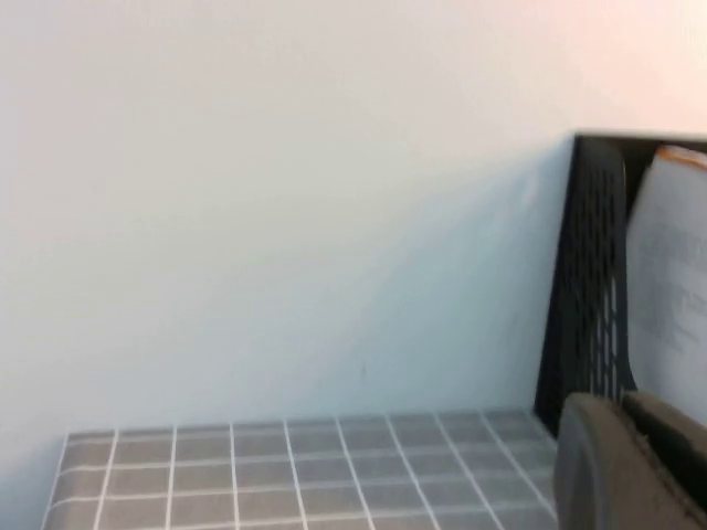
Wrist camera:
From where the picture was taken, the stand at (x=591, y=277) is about 0.586 metres away.
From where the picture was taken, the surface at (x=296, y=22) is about 0.529 metres away.
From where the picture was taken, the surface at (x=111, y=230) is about 0.564 metres away.
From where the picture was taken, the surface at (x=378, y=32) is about 0.544 metres away.
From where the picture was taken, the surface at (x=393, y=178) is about 0.593 metres away.
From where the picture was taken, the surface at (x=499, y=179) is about 0.614 metres away.
